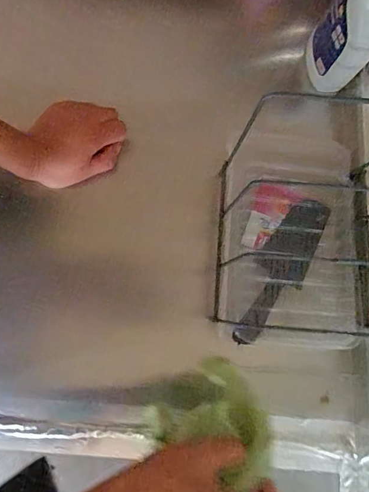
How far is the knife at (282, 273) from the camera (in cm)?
40.9
